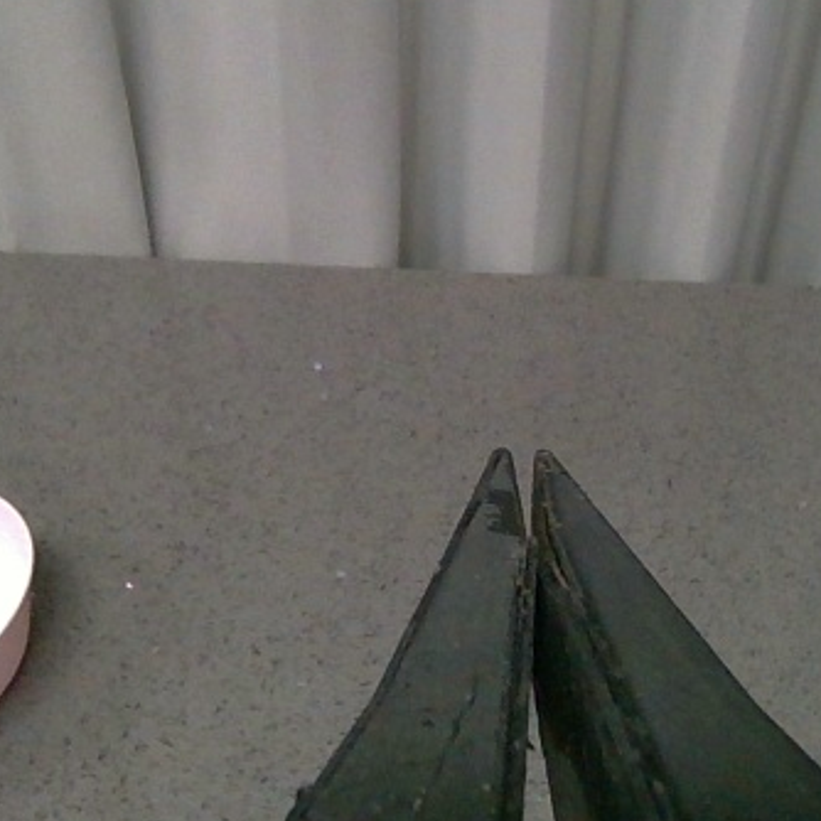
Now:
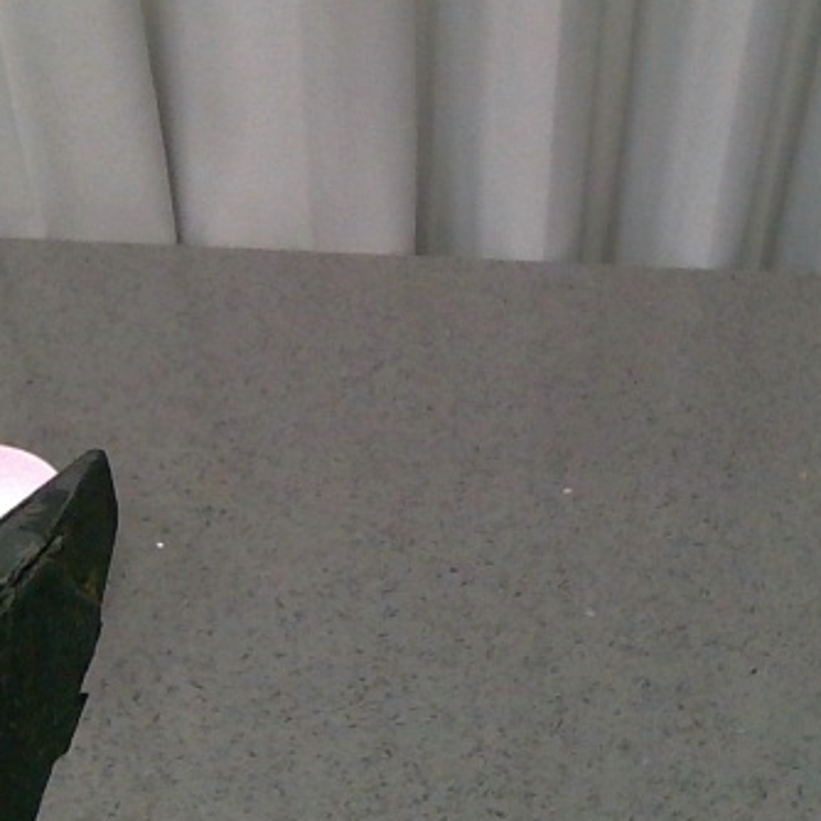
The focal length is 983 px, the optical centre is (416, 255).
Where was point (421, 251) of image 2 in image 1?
[405, 264]
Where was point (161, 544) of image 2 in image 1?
[130, 584]
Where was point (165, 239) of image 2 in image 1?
[139, 252]
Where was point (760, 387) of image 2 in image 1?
[757, 408]
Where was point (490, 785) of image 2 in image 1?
out of view
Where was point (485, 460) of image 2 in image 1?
[472, 490]
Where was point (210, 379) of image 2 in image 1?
[184, 403]
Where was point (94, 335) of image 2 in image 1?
[63, 355]
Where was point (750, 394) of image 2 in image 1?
[747, 417]
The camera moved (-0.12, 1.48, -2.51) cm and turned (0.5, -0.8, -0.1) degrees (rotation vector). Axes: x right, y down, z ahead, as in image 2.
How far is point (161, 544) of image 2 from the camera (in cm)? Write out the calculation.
In image 1: (130, 584)
Lens distortion: small
Corrected for the turn = (130, 584) rotated by (-0.5, 0.8, 0.1) degrees = (143, 592)
Disparity in y = 592 − 544 = 48 px
Pixels from centre = 592 − 255 = 337 px
Depth = (focal length × move down − pixels from centre × move ahead) ÷ disparity = (983 × 1.48 − 337 × (-2.51)) ÷ 48 = (1454.84 − (-845.87)) ÷ 48 = 2300.71 ÷ 48 = 47.9 cm
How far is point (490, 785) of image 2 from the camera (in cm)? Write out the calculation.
In image 1: out of view, so can't triangulate
Estimated depth ≈ 37.0 cm
